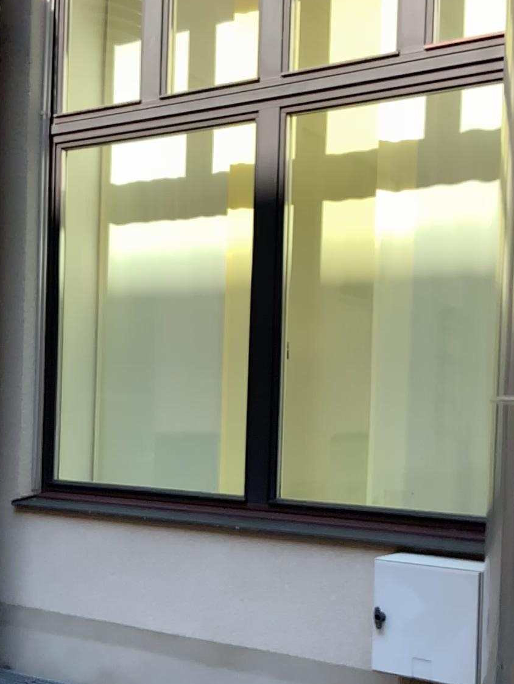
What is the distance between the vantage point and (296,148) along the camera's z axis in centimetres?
466

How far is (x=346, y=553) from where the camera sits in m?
3.74

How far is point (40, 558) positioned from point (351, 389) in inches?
66.2

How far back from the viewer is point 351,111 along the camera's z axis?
450 cm

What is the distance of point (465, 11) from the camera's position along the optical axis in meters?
4.28

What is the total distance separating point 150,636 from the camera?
13.9 ft

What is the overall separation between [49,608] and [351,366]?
1824mm

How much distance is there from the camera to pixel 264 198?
472 cm

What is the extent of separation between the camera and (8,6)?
4806mm

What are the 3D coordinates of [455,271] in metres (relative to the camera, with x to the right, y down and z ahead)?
(0.84, -0.30, 4.16)

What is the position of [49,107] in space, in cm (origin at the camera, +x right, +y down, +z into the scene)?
(-103, -116, 499)

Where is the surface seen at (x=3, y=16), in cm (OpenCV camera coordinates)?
(-119, -154, 480)

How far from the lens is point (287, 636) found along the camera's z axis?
3.85 meters

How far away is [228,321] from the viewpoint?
15.7 feet
